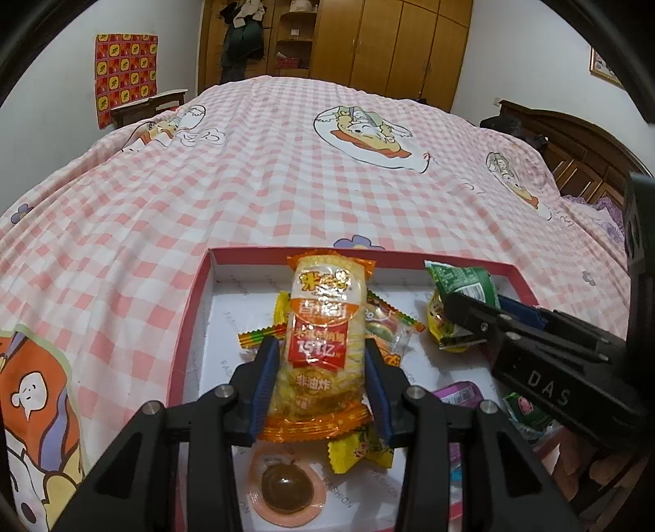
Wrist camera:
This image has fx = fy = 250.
Camera distance of the green packet at (x=461, y=278)?
~14.9 centimeters
How far does the red-rimmed white box at (x=186, y=332) lie from the point of view of this shot?
~11.9 centimeters
Not the pixel distance, the real one: how far is the round jelly cup at (x=287, y=487) from the green packet at (x=461, y=278)?
~16.0 centimeters
How far is the red-rimmed white box at (x=186, y=332) to the pink checked bedspread at (x=287, y=164)?
~28.8 centimeters
Need depth of the round jelly cup at (x=287, y=487) from the camera.
~8.6 centimeters
